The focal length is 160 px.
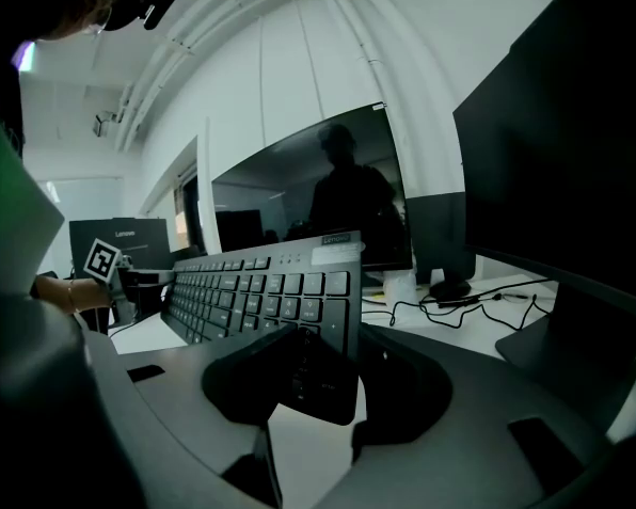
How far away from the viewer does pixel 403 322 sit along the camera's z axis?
0.294 meters

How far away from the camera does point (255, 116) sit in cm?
64.5

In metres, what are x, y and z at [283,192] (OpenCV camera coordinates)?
(-0.091, -0.159, 0.396)

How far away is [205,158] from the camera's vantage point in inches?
32.06

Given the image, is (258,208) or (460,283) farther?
(258,208)

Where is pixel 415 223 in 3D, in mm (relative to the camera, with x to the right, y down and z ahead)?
(253, -79, 373)

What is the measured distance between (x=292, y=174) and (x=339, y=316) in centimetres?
37.0

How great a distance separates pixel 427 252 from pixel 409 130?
0.395m

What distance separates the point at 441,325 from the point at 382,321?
0.118 m

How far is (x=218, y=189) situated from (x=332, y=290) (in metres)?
0.611

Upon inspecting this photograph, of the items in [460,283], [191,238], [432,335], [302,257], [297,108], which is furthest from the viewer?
[191,238]

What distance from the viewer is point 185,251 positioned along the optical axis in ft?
2.899

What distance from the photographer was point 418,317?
296mm

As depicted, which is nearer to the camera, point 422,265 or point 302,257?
point 302,257

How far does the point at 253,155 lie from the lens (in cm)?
41.5

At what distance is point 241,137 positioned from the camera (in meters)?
0.700

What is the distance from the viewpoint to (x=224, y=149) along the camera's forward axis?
75.9 cm

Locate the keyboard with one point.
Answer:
(267, 286)
